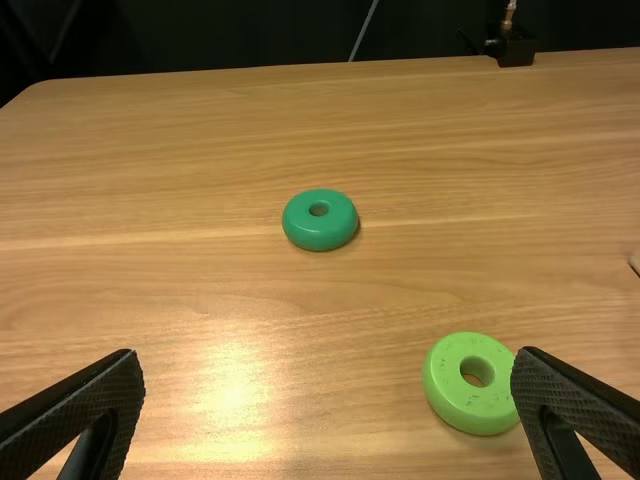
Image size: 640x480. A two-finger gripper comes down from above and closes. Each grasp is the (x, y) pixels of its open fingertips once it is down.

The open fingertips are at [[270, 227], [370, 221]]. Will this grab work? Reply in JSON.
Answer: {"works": true}

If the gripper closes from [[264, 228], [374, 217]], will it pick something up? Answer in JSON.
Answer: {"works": true}

